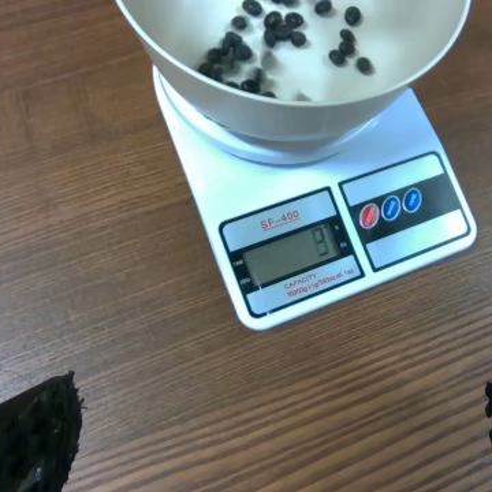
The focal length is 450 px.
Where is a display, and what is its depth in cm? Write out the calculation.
Location: (305, 248)
Endpoints: (249, 270), (334, 238)
Span in the image = √((334 - 249)² + (270 - 238)²) = 91 px
Physical span ≈ 5.1 cm
Distance from the camera = focal length · physical span / span in the image = 450 · 5.1 / 91 = 25.2 cm
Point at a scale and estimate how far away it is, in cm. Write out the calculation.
Location: (324, 226)
Endpoints: (197, 205), (426, 115)
Span in the image = √((426 - 197)² + (205 - 115)²) = 246 px
Physical span ≈ 15.1 cm
Distance from the camera = focal length · physical span / span in the image = 450 · 15.1 / 246 = 27.6 cm
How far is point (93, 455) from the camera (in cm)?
22.3
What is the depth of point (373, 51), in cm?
26.2
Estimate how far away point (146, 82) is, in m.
0.285
